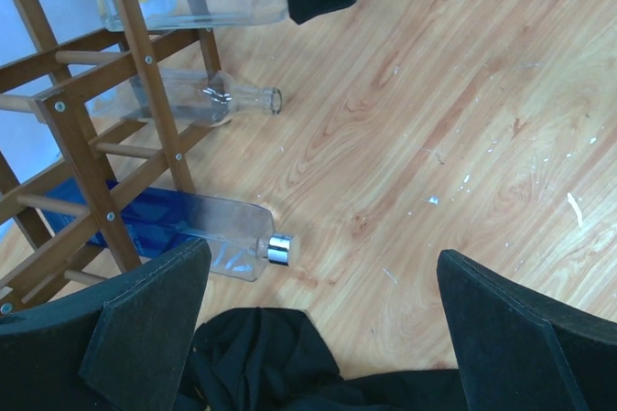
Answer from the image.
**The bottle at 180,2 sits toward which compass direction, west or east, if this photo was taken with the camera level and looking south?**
East.

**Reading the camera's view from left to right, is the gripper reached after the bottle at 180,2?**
Yes.

